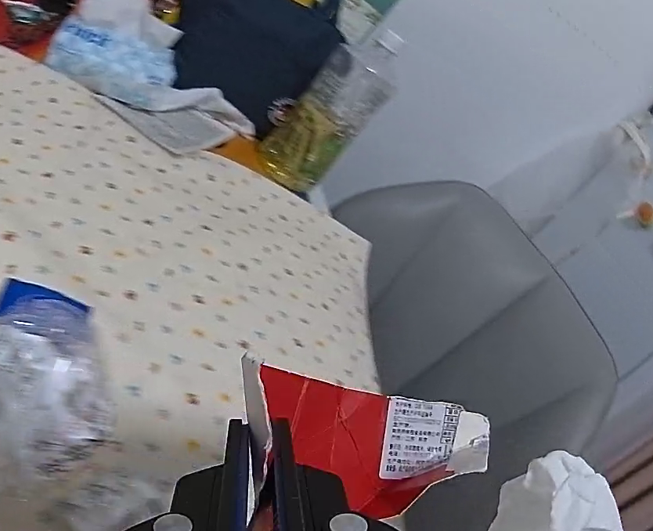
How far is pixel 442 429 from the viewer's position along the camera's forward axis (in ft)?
0.514

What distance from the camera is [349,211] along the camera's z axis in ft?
2.141

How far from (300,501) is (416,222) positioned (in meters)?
0.603

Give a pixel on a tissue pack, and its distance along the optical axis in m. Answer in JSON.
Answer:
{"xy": [114, 46], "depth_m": 0.435}

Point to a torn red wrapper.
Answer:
(361, 438)

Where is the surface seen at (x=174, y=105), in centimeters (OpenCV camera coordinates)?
(-17.2, -19.2, 52.7)

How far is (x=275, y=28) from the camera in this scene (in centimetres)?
55.2

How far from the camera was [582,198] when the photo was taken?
3.696 feet

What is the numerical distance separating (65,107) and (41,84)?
0.040 meters

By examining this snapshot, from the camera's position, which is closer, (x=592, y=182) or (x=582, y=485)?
(x=582, y=485)

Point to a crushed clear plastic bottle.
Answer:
[32, 391]

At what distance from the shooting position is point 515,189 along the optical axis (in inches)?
45.48

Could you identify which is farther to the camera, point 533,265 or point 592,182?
point 592,182

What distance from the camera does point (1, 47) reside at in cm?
37.6

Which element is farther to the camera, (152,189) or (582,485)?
(152,189)

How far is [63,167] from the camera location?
0.336m

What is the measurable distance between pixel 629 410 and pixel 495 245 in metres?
0.608

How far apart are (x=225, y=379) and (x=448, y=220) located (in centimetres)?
45.9

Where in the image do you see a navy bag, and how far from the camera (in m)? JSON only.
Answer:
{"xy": [255, 30], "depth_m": 0.549}

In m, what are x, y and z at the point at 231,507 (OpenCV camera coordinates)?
(-0.016, 0.043, 0.077)

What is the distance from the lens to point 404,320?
66.2 cm
